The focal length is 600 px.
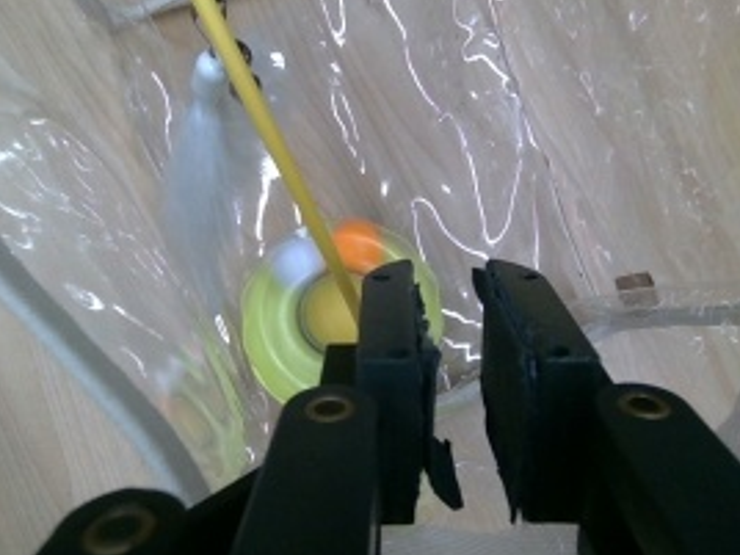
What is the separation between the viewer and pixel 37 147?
0.293m

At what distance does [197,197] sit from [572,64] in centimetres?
21.6

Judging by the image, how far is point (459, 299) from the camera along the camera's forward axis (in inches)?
12.23

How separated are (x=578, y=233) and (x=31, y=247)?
27.5 cm

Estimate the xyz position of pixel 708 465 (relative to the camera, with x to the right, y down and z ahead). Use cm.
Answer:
(3.6, 2.0, 6.1)

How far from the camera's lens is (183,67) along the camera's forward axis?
30.3 cm

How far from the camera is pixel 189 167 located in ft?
0.985

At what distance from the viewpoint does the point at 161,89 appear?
30.1cm

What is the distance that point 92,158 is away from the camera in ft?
0.969

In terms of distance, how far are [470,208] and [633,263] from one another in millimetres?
97

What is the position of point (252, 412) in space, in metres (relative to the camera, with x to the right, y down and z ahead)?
(-0.056, 0.065, 0.294)

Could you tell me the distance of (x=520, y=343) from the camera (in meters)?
0.085

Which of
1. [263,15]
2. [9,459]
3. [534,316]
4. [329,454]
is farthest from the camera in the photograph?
[263,15]

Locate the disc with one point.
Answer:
(291, 324)

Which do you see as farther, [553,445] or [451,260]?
[451,260]

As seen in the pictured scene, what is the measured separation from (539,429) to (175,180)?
258 mm

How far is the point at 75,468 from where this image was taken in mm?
285

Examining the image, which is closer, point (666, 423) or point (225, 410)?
point (666, 423)
